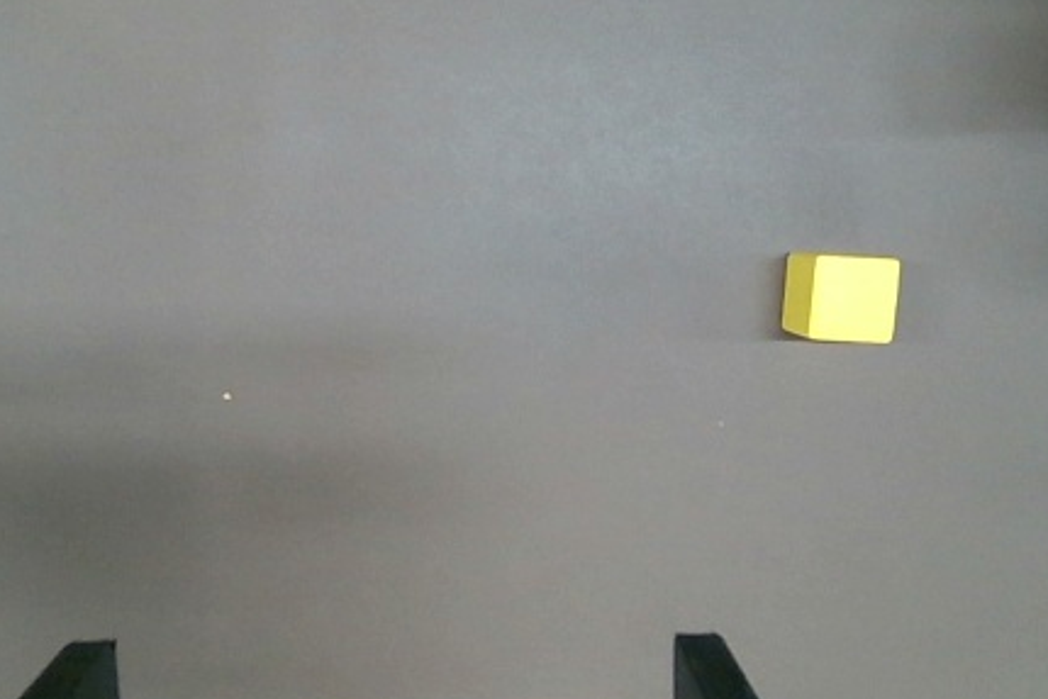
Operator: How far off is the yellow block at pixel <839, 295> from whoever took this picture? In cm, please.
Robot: About 54.4 centimeters
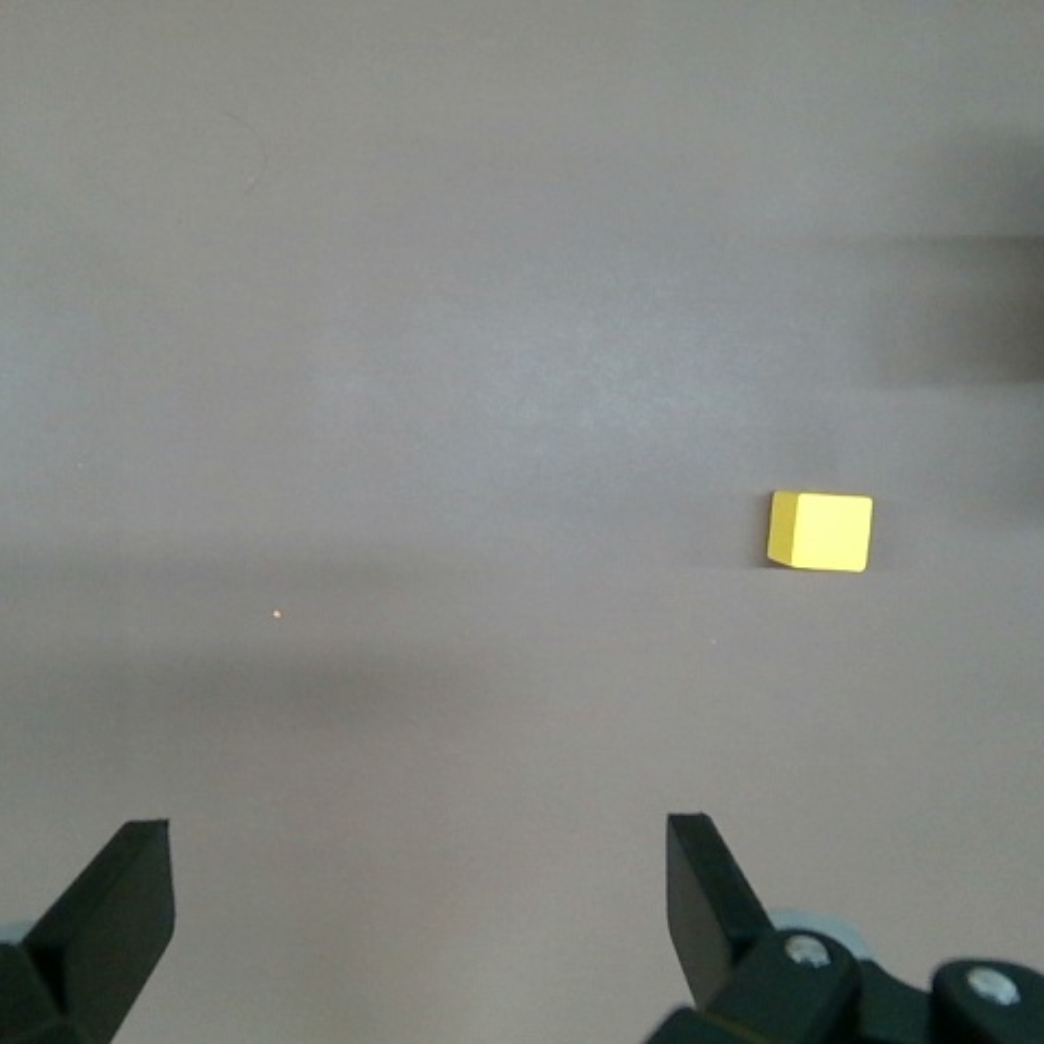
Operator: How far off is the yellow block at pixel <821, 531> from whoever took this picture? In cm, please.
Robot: About 55.0 centimeters
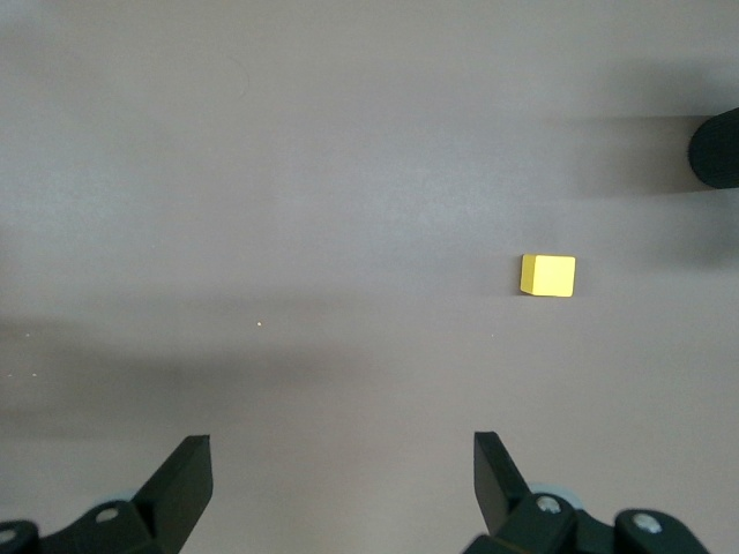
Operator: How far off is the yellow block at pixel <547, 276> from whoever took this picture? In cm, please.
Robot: About 54.8 centimeters
